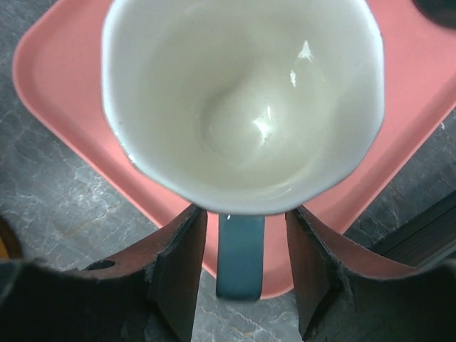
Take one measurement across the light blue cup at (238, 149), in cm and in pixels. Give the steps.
Actual span ~ 6.8 cm
Edge pixels: (124, 149), (367, 149)
Span in the image = 367 - 124 = 243 px
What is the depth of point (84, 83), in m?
0.19
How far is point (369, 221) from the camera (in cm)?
20.8
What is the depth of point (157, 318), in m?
0.07
